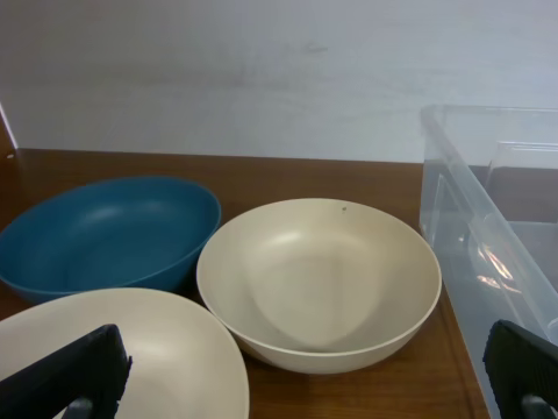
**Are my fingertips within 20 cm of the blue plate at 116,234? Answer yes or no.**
No.

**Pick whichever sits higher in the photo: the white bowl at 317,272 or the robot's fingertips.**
The white bowl at 317,272.

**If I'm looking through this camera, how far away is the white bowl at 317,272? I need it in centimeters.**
37.2 cm.

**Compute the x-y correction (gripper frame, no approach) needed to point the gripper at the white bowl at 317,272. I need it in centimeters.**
Right 0.7 cm and down 14.7 cm.

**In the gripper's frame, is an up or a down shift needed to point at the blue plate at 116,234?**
Down.

